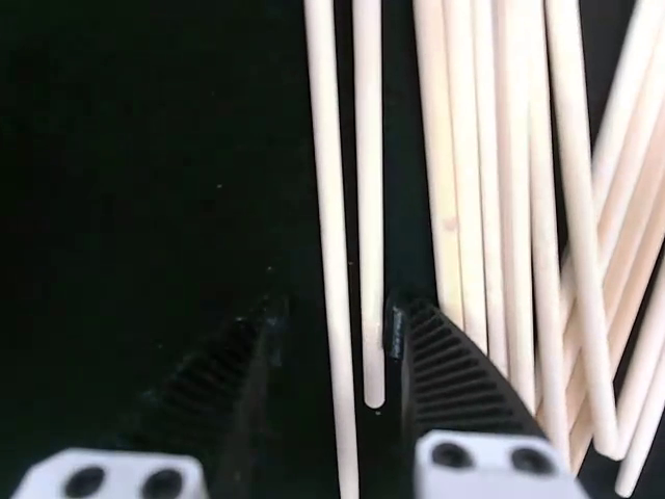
1. How far is the worktop near [126, 156] from where the picture was taken, in cm?
10.8 centimetres
2. Pixel [223, 226] is how far from the camera, in cm?
11.4 centimetres
3. Depth estimate for pixel [544, 260], please. In cm, please.
11.5 centimetres
4. Find the distance between pixel [583, 386] and pixel [400, 293]. In cm, please.
5.8 centimetres
